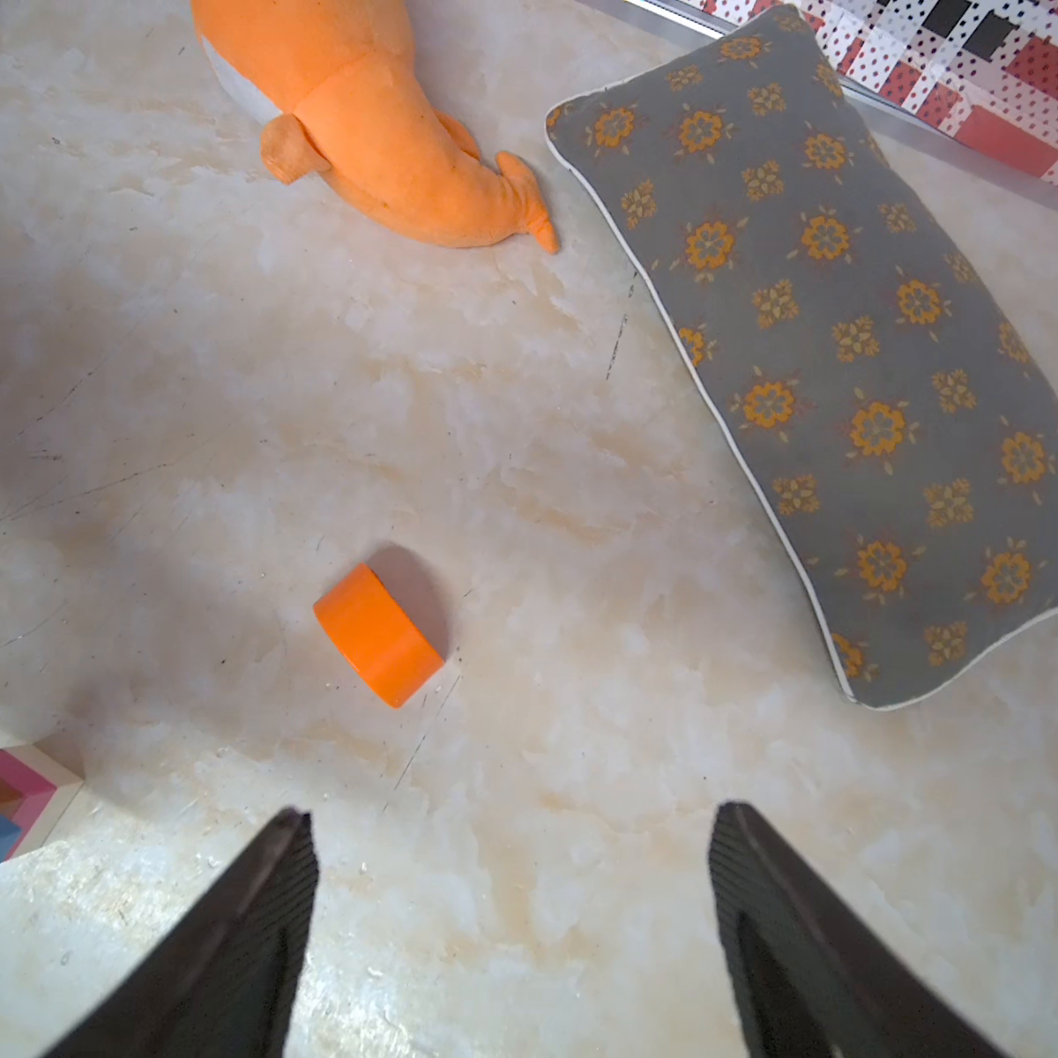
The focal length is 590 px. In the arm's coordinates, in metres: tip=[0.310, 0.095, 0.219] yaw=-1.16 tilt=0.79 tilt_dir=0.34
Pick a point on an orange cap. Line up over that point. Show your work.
Orange cap: pixel (374, 633)
Going straight down, the gripper lands at: (479, 772)
Gap right in the picture ≈ -0.050 m
Gap up in the picture ≈ 0.058 m
Picture right, in the arm's axes = (cos(yaw), sin(yaw)) = (cos(-1.16), sin(-1.16)) = (0.399, -0.917)
Picture up, in the arm's axes = (-sin(yaw), cos(yaw)) = (0.917, 0.399)
Move = gap right × picture right + gap up × picture up = -0.050 × (0.399, -0.917) + 0.058 × (0.917, 0.399) = (0.033, 0.069) m
Goal = tip + move = (0.310, 0.095) + (0.033, 0.069) = (0.343, 0.164) m
Distance to move = √(0.033² + 0.069²) = 0.076 m
Lined up to begin with (within 0.02 m)? 0.076 ≥ 0.02, so no
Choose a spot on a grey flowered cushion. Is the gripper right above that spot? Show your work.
Grey flowered cushion: pixel (956, 519)
Going straight down, the gripper lands at: (479, 772)
Gap right in the picture ≈ 0.223 m
Gap up in the picture ≈ 0.108 m
Picture right, in the arm's axes = (cos(yaw), sin(yaw)) = (cos(-1.16), sin(-1.16)) = (0.399, -0.917)
Picture up, in the arm's axes = (-sin(yaw), cos(yaw)) = (0.917, 0.399)
Move = gap right × picture right + gap up × picture up = 0.223 × (0.399, -0.917) + 0.108 × (0.917, 0.399) = (0.188, -0.161) m
Goal = tip + move = (0.310, 0.095) + (0.188, -0.161) = (0.498, -0.066) m
Distance to move = √(0.188² + (-0.161)²) = 0.248 m
Lined up (within 0.02 m)? 0.248 ≥ 0.02, so no
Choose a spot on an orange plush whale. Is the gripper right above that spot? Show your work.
Orange plush whale: pixel (309, 60)
Going straight down, the gripper lands at: (479, 772)
Gap right in the picture ≈ -0.094 m
Gap up in the picture ≈ 0.319 m
Picture right, in the arm's axes = (cos(yaw), sin(yaw)) = (cos(-1.16), sin(-1.16)) = (0.399, -0.917)
Picture up, in the arm's axes = (-sin(yaw), cos(yaw)) = (0.917, 0.399)
Move = gap right × picture right + gap up × picture up = -0.094 × (0.399, -0.917) + 0.319 × (0.917, 0.399) = (0.255, 0.213) m
Goal = tip + move = (0.310, 0.095) + (0.255, 0.213) = (0.565, 0.308) m
Distance to move = √(0.255² + 0.213²) = 0.332 m
Lined up (within 0.02 m)? 0.332 ≥ 0.02, so no
